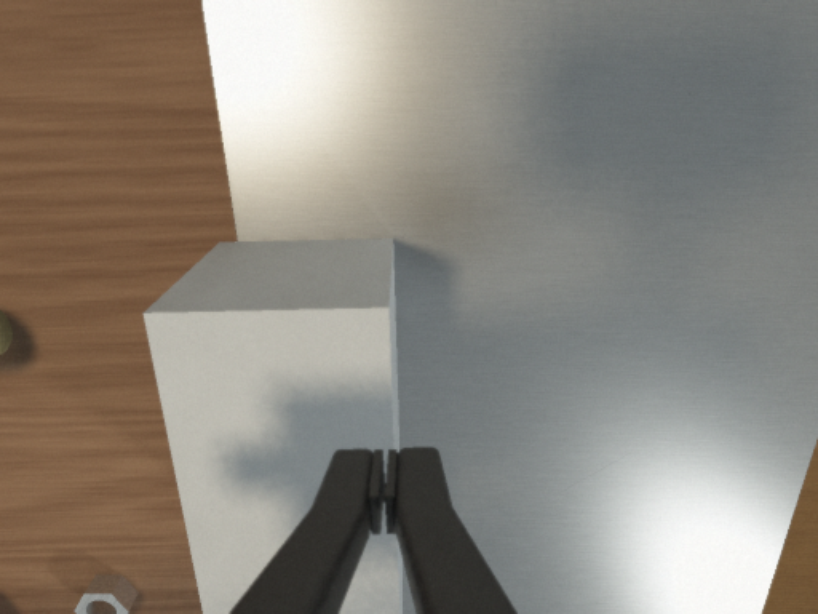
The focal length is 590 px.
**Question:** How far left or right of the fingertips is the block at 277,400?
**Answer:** Roughly 2.8 cm left.

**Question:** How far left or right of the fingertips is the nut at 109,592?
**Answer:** Roughly 11.8 cm left.

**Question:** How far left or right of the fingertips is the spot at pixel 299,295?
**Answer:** Roughly 2.3 cm left.

